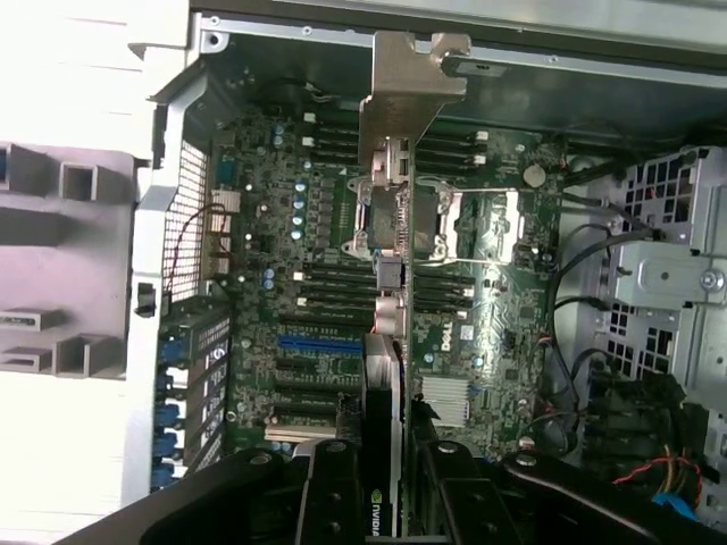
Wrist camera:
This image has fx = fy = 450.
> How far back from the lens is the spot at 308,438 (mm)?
395 mm
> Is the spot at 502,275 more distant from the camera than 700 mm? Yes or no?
no
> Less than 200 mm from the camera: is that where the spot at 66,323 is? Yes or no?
no
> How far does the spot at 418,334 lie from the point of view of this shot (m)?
0.404 m
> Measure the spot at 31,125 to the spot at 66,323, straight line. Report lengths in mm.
182 mm
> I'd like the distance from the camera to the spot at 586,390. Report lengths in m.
0.402 m
